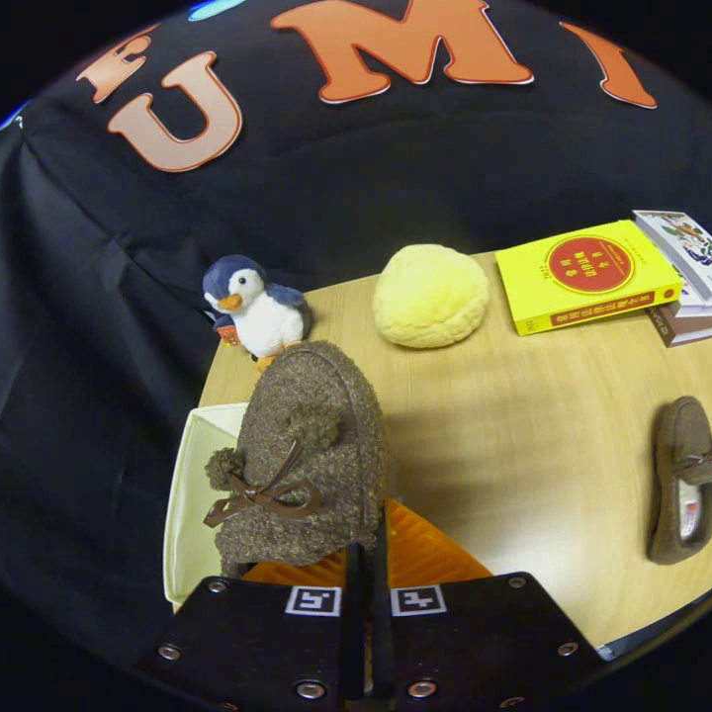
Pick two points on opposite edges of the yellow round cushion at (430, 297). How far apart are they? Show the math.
Physical size ≈ 16.5 cm
Endpoints: (372, 297), (490, 297)
Size in pixels = 490 - 372 = 118 px
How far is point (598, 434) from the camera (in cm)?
31.7
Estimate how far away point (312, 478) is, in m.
0.121
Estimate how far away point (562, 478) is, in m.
0.313
